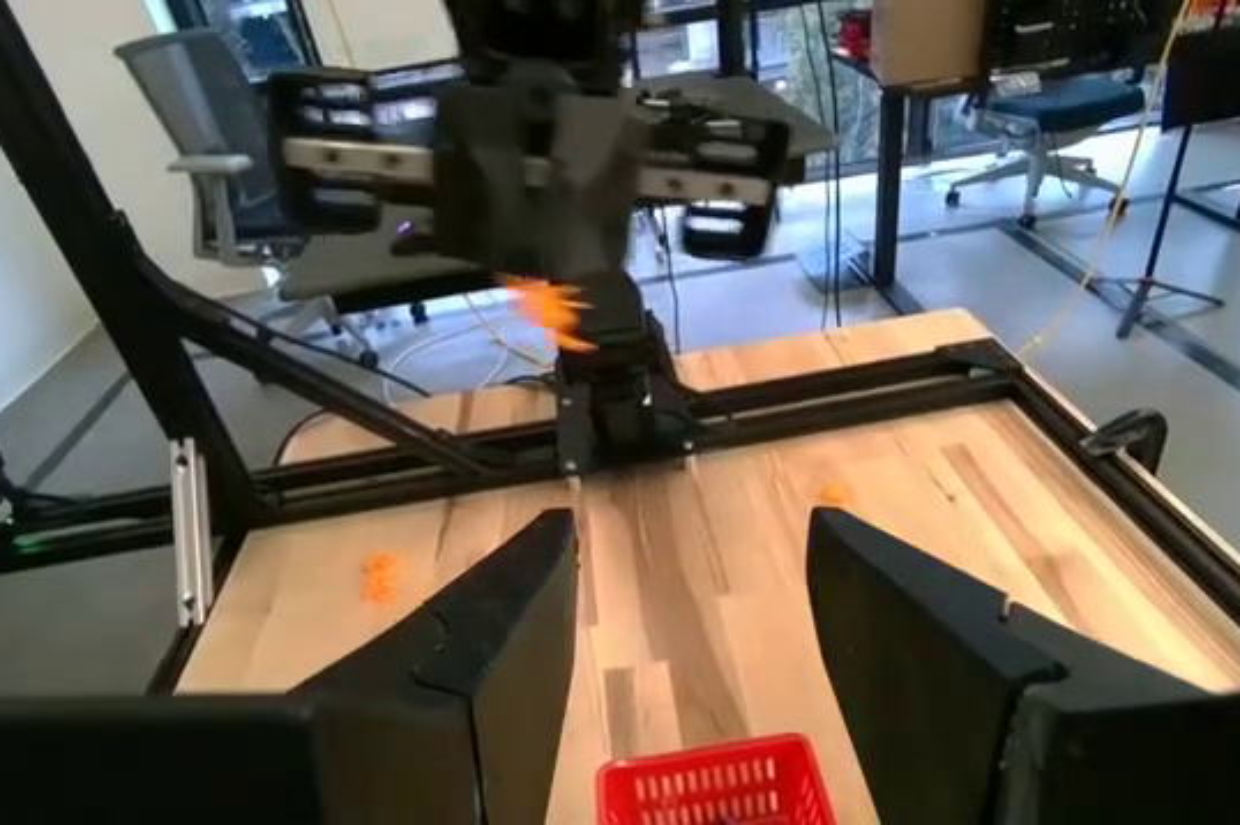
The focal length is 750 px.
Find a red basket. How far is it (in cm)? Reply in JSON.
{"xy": [747, 782], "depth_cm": 39.8}
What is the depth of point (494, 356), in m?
2.615
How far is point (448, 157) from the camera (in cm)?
24.7
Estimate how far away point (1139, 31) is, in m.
1.984
